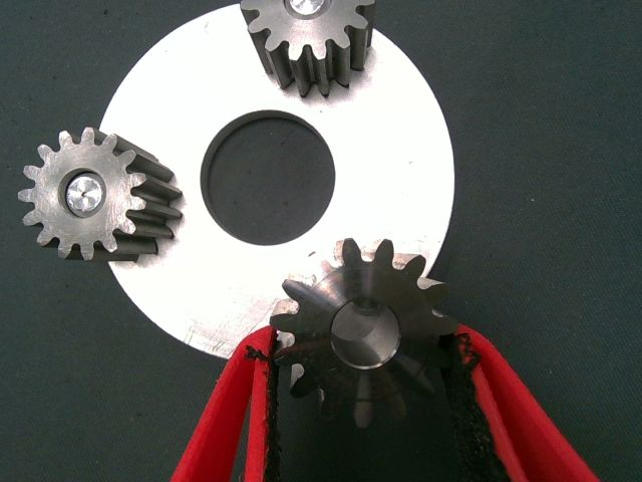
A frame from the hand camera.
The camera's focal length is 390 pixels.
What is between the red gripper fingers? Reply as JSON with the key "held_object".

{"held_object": "metal gear"}

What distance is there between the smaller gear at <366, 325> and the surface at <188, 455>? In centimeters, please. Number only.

4.5

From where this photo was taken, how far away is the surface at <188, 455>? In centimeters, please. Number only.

6.3

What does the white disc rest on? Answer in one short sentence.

The white disc rests on a dark, flat surface.

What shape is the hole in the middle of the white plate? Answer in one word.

Round

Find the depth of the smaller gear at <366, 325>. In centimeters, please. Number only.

9.0

